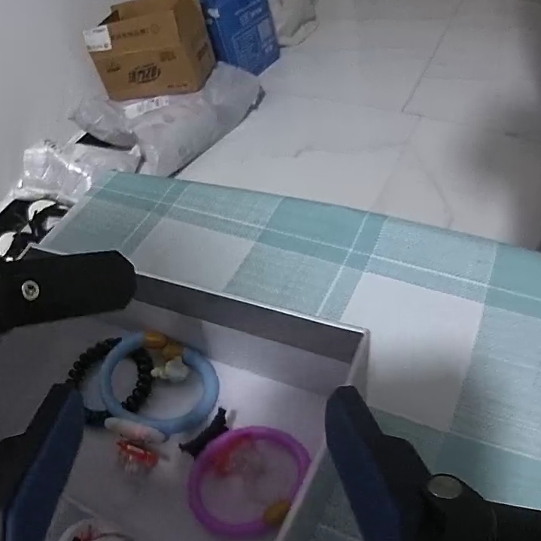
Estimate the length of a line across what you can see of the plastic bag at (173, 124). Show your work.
Physical span ≈ 39.3 cm
Edges: (106, 142), (254, 103)
Span in pixels = √((254 - 106)² + (142 - 103)²) = 153 px
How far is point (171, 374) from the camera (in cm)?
22.7
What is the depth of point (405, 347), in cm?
20.9
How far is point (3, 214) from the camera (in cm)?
106.9
